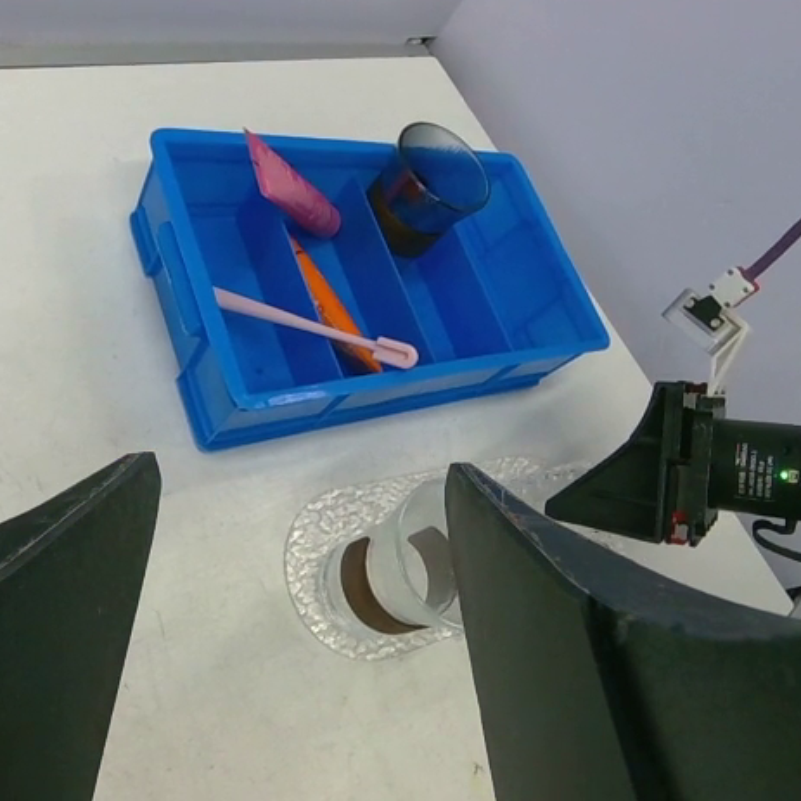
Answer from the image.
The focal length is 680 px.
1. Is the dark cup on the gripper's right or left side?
My answer: right.
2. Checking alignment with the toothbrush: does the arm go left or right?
Right, no doubt.
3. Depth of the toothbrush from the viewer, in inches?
Somewhere near 17 inches.
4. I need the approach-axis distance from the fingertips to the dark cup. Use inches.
About 16 inches.
